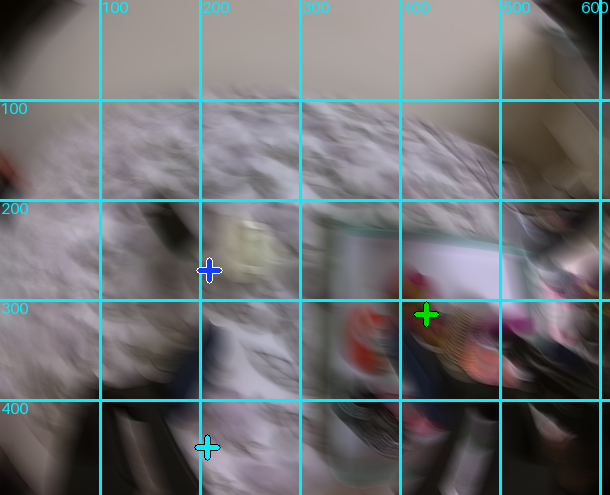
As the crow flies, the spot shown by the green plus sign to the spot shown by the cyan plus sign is 234 millimeters.
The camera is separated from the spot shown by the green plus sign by 188 millimeters.
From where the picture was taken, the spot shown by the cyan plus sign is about 148 millimeters away.
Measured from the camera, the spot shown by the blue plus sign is 215 millimeters away.
